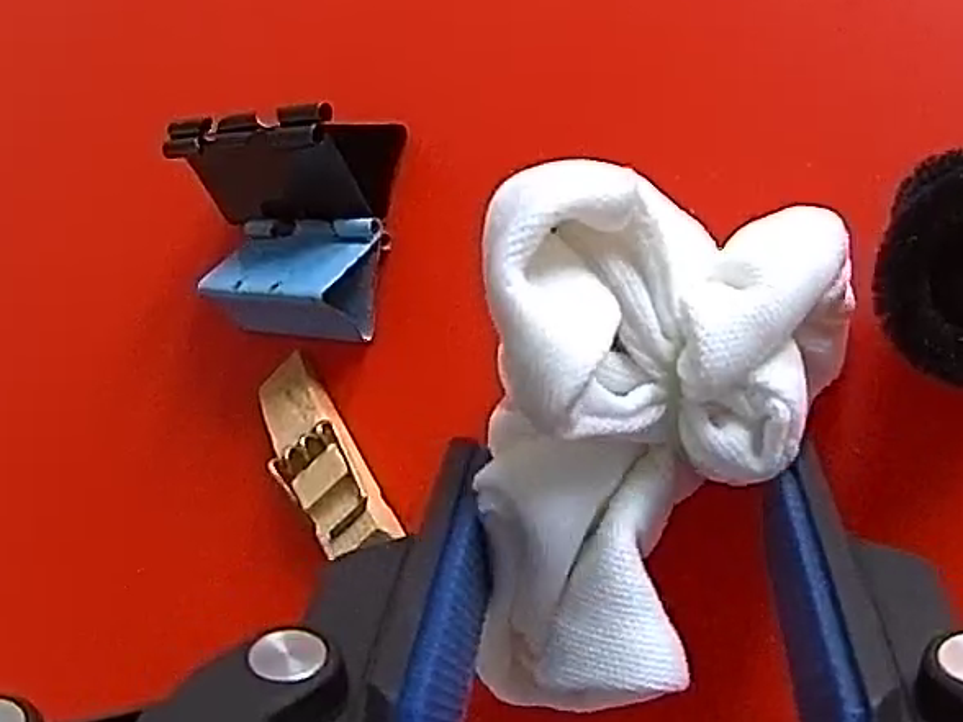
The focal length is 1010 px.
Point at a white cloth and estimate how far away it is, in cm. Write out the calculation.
Position in the image: (654, 361)
Endpoints: (488, 432), (801, 442)
Apparent size = √((801 − 488)² + (442 − 432)²) = 313 px
Real size ≈ 3.3 cm
Distance = focal length × real size / apparent size = 1010 × 3.3 / 313 = 10.6 cm
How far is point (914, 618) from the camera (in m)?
0.086
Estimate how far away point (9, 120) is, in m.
0.248
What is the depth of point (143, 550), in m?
0.174
